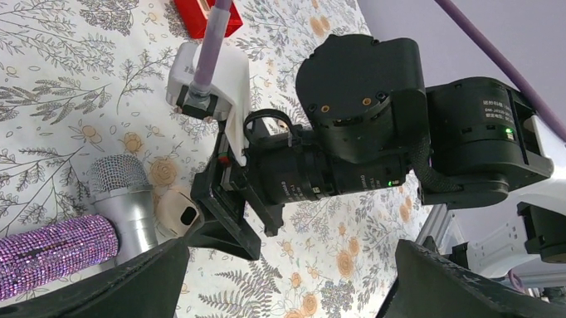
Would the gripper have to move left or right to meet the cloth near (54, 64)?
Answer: Left
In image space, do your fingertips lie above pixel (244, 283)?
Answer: Yes
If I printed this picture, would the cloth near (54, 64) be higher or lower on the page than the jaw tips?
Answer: Higher
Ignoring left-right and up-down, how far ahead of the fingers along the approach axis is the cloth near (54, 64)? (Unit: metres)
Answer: 0.203 metres
